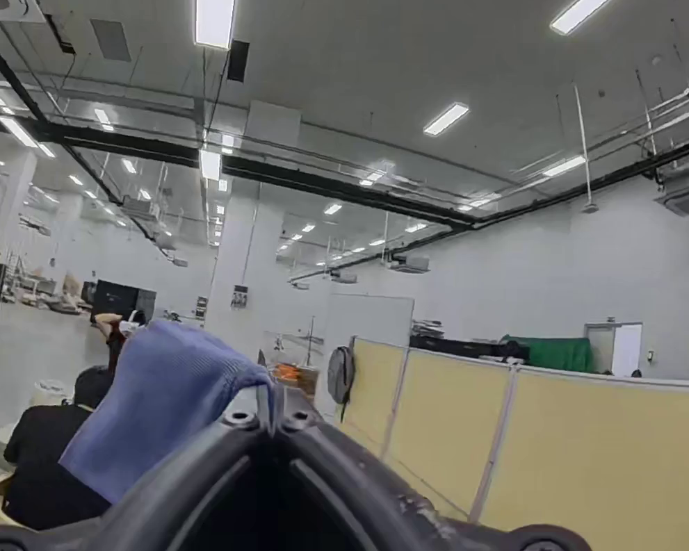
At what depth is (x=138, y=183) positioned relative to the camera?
21.784ft

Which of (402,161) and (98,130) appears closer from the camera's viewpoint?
(98,130)

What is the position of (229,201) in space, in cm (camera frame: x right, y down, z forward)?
(-194.3, -124.7, 637.6)

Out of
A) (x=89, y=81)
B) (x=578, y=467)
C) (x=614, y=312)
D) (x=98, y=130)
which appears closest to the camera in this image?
(x=578, y=467)

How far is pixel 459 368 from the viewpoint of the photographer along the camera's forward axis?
1.92 meters

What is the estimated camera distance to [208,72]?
5.49m

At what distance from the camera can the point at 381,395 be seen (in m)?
2.63

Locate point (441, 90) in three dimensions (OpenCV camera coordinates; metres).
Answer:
(1.629, -2.850, 5.699)

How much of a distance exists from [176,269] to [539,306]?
691.7 centimetres

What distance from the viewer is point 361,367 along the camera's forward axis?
3045 mm

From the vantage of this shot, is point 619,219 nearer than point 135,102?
No

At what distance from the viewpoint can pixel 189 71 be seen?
551.8 centimetres

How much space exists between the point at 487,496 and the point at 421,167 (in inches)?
280.00

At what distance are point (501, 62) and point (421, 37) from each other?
1249 millimetres

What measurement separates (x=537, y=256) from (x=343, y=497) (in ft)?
26.66

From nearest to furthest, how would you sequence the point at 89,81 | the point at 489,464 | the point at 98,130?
the point at 489,464
the point at 98,130
the point at 89,81

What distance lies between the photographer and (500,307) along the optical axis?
718.0cm

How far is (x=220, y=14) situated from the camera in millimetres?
2167

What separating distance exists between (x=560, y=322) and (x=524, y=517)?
7.12 m

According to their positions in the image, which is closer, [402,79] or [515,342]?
[402,79]

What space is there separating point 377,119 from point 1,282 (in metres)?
7.34

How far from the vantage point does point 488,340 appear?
7.27 m

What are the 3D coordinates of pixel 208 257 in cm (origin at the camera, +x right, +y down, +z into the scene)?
(-246.4, -30.0, 686.2)
